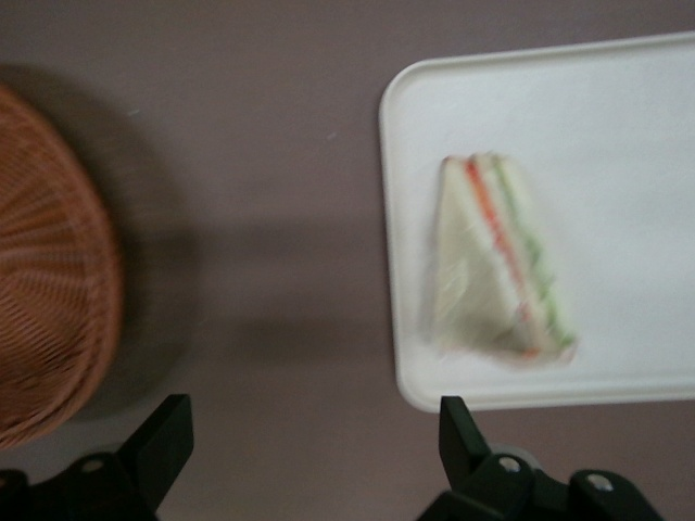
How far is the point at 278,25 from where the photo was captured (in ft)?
0.95

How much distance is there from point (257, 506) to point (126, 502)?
0.36 metres

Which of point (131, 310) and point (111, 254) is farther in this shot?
point (131, 310)

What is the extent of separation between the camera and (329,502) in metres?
0.39

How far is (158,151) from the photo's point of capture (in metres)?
0.32

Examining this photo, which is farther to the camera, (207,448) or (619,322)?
(207,448)

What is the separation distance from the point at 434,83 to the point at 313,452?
0.32m

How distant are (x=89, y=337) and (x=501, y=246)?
1.000 ft

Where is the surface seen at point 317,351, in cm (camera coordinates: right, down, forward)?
(-2.7, 7.0, 34.9)

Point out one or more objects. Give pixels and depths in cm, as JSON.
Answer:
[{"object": "sandwich", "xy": [502, 262], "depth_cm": 32.0}, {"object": "basket", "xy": [50, 315], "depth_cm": 33.5}, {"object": "tray", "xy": [404, 375], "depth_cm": 34.7}]

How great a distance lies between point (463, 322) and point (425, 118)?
157 millimetres

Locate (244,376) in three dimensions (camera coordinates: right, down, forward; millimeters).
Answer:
(-90, 94, 358)

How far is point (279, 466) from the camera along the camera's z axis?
37.9cm

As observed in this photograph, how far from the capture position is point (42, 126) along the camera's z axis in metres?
0.27

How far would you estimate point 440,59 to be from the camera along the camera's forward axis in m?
0.29

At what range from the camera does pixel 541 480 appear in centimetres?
10.3

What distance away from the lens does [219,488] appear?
388mm
